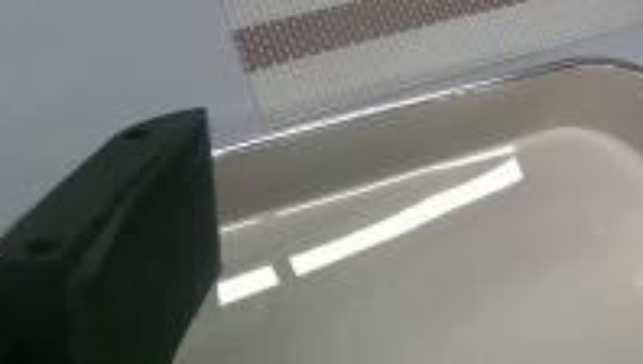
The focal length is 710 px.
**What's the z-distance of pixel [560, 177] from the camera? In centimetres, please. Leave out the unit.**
15.5

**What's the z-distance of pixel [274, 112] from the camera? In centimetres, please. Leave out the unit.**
15.7

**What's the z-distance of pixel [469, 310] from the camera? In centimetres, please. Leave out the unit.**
14.5

